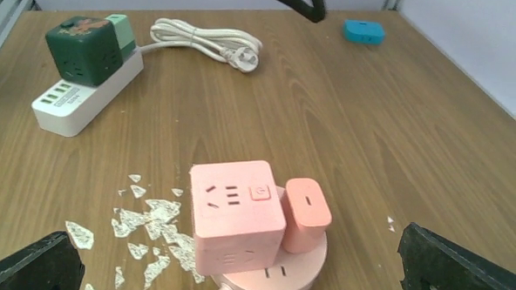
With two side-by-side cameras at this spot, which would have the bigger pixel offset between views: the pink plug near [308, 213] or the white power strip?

the pink plug

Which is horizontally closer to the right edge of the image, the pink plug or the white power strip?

the pink plug

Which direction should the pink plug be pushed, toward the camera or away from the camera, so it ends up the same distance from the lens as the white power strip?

away from the camera

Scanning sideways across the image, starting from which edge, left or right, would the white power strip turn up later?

right

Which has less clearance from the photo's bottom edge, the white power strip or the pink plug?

the pink plug

